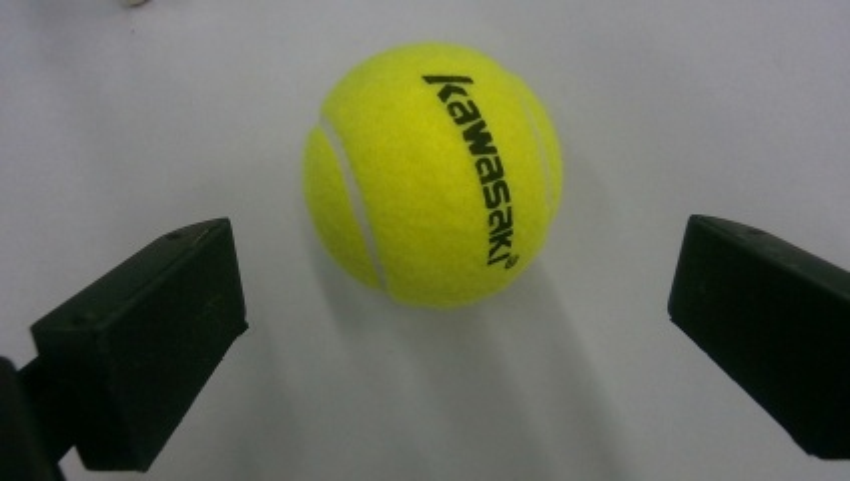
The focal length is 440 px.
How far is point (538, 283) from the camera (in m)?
0.145
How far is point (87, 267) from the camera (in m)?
0.145
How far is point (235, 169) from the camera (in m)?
0.153
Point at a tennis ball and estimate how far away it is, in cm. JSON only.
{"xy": [432, 153], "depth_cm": 8.5}
